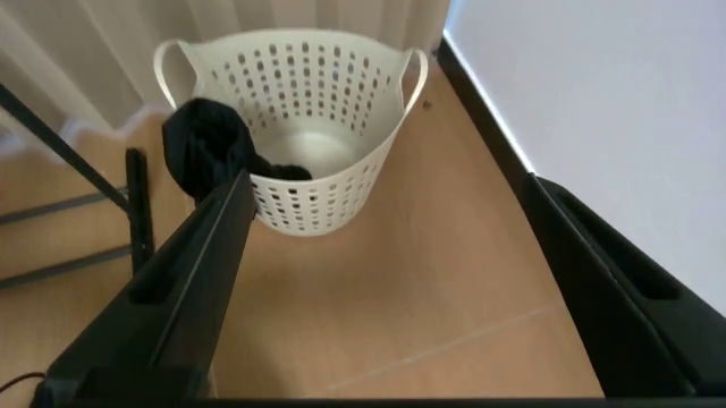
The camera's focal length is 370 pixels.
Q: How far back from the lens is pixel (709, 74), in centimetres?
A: About 51 cm.
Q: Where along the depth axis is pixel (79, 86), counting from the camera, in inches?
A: About 34 in.
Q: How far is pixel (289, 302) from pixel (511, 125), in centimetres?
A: About 70 cm.
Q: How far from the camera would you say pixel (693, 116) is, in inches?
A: About 21 in.
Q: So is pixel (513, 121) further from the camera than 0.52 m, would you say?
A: Yes.
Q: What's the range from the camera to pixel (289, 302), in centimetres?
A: About 81 cm.
